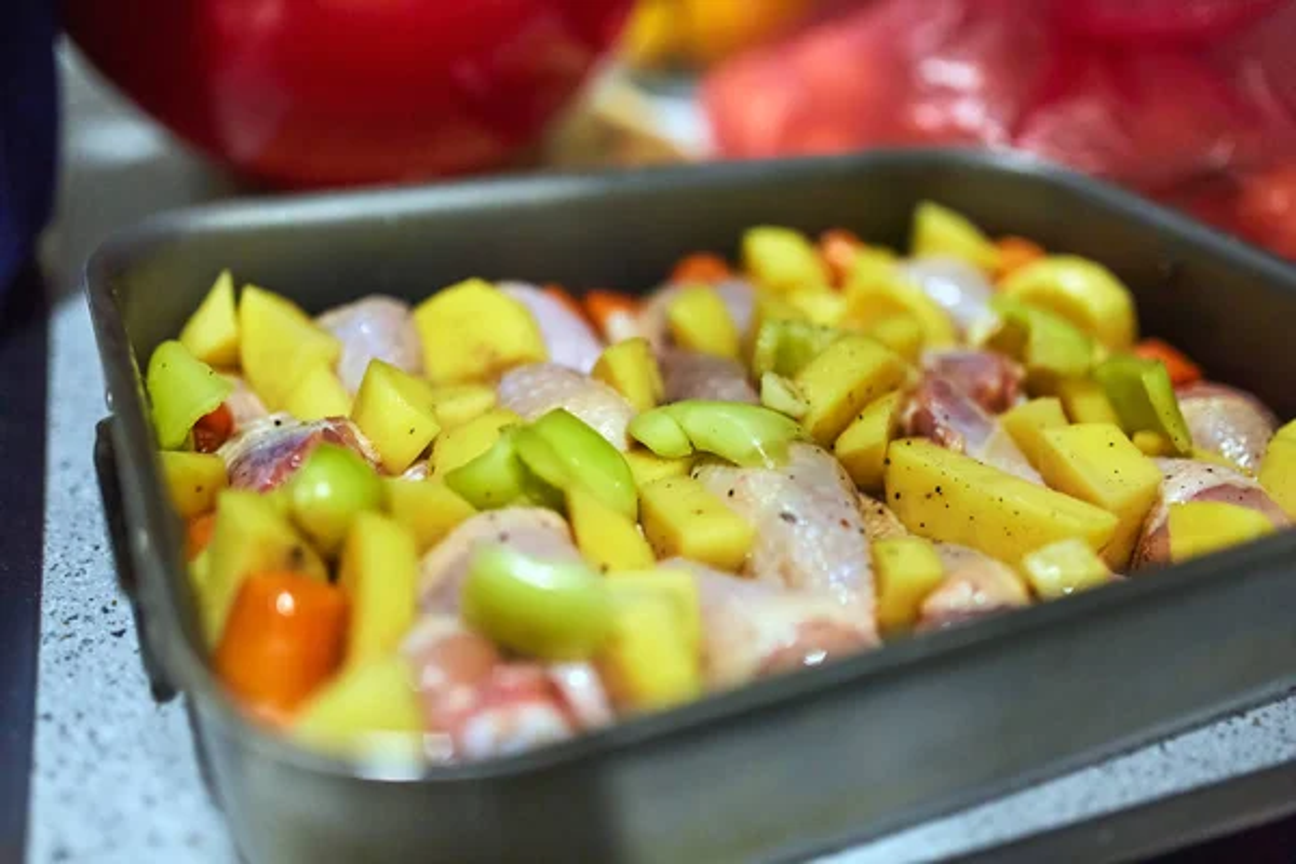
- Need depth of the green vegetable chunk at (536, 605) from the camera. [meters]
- Approx. 0.388 m
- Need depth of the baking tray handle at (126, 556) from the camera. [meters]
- Approx. 0.443 m
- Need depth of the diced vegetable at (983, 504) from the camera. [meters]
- Approx. 0.470 m
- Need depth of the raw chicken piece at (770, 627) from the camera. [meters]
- Approx. 0.414 m
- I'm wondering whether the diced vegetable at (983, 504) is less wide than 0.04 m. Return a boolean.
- True
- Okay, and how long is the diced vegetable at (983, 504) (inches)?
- Approx. 2.3 in
